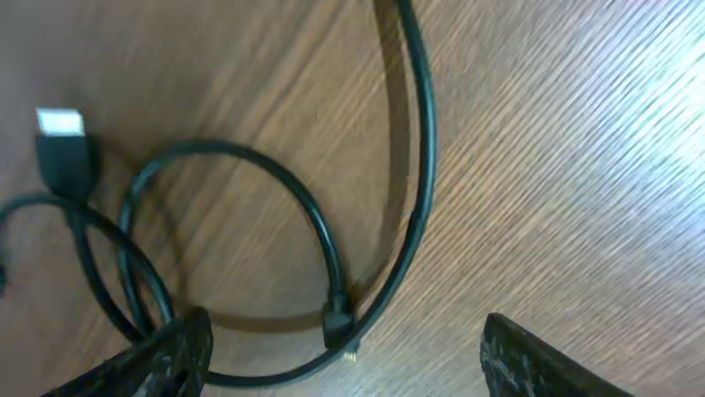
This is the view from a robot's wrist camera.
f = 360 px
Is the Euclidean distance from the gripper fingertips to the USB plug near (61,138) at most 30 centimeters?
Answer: yes
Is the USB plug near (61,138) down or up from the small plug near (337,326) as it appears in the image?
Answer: up
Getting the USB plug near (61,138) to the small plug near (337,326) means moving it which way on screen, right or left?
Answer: right
